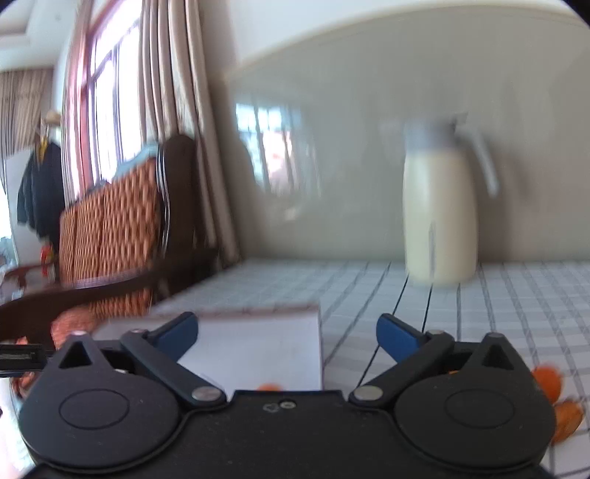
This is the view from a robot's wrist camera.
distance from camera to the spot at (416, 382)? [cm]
~6.3cm
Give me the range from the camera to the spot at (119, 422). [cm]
~4.0cm
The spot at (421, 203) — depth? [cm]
~39.0cm
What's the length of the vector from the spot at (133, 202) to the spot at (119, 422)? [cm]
~82.9cm
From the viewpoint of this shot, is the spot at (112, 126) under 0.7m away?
no
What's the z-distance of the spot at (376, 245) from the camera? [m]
~0.583m
